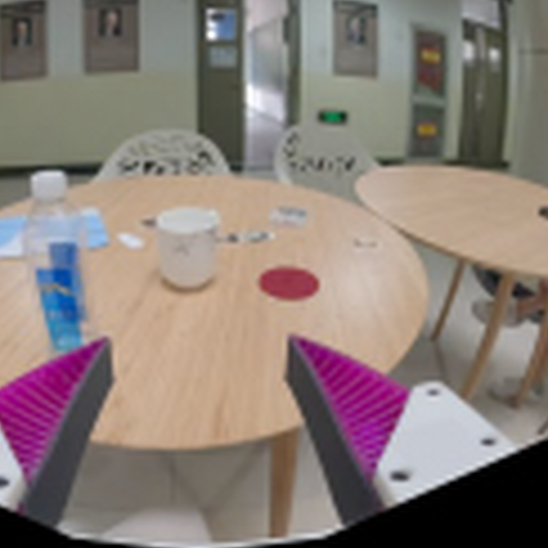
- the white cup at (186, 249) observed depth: 0.51 metres
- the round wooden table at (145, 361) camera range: 0.42 metres
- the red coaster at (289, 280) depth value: 0.60 metres
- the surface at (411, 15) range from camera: 3.85 metres
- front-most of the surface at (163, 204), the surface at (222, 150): the surface at (163, 204)
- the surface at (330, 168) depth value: 2.06 metres
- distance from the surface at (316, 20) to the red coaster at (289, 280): 4.14 metres
